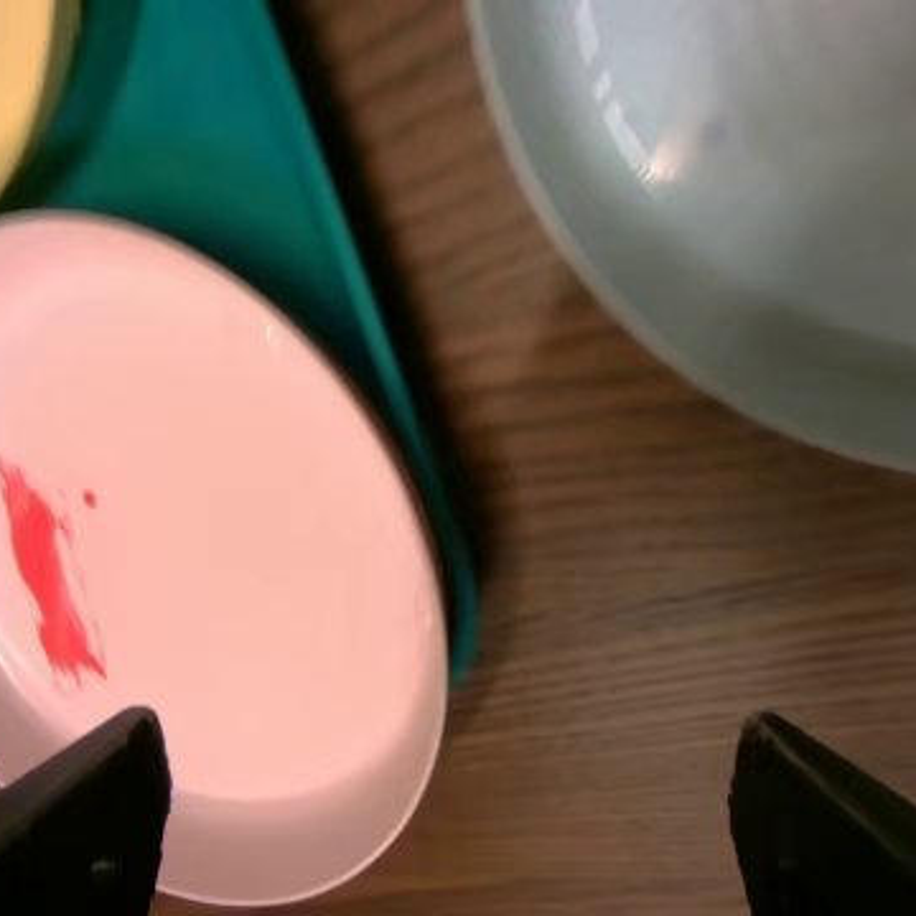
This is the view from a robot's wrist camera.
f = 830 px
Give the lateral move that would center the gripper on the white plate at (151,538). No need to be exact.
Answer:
left: 83mm
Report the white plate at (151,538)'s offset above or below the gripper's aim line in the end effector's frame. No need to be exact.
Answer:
down: 45mm
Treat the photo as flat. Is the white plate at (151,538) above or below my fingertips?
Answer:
above
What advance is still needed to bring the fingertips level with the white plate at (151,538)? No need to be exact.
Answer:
about 127mm
